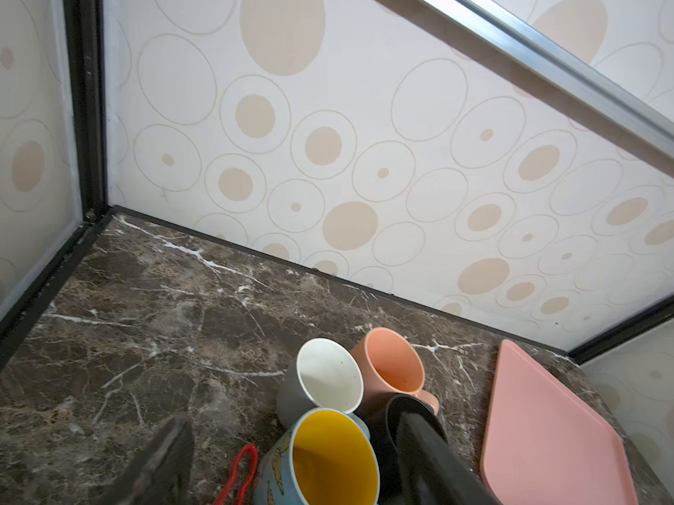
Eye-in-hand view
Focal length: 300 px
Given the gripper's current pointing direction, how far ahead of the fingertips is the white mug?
approx. 20.5 cm
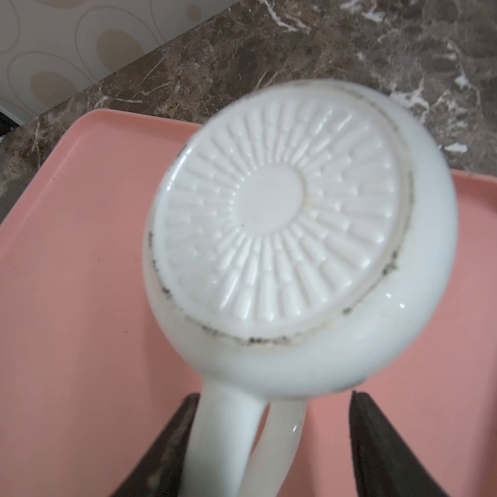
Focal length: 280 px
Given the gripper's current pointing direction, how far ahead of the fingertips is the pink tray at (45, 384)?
approx. 6.7 cm
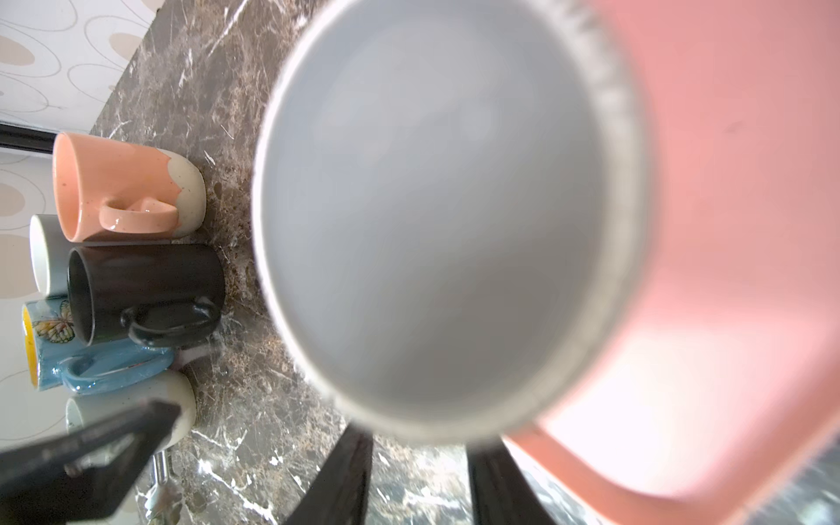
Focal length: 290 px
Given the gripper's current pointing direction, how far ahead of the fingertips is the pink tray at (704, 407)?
approx. 1.6 cm
